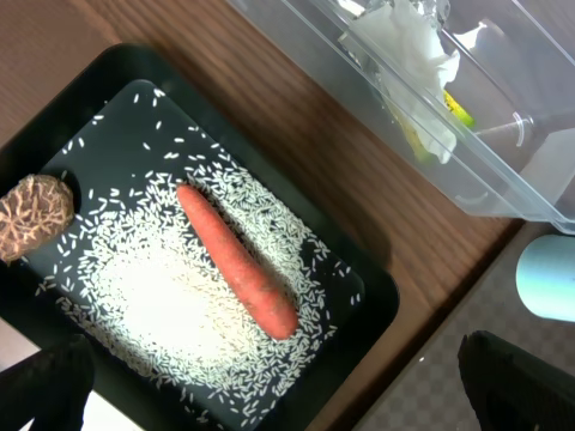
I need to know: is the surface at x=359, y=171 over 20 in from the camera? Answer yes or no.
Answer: No.
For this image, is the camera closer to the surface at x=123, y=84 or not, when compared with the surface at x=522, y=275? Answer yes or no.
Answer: Yes.
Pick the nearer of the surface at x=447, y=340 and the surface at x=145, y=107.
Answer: surface at x=145, y=107
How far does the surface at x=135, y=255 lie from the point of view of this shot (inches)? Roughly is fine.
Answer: 11
